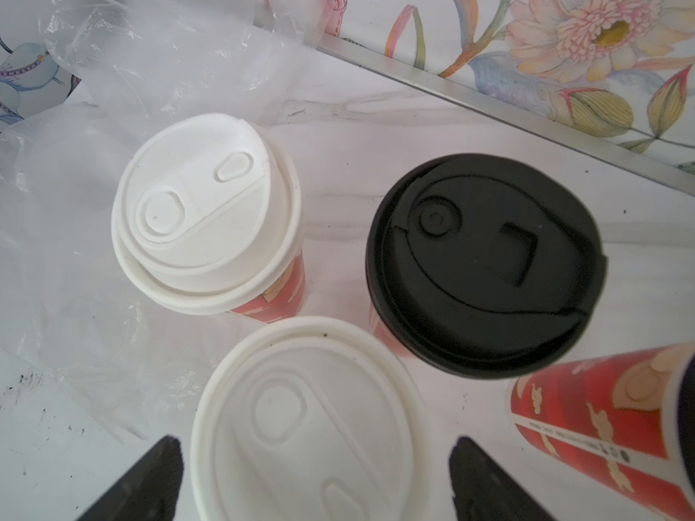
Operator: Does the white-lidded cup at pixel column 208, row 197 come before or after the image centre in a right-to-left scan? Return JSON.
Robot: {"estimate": "after"}
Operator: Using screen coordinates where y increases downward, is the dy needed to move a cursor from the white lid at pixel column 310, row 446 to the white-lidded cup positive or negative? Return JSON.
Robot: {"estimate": "negative"}
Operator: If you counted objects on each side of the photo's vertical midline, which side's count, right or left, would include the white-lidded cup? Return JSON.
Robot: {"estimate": "left"}
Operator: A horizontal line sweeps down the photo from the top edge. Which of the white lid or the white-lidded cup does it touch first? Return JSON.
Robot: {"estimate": "the white-lidded cup"}
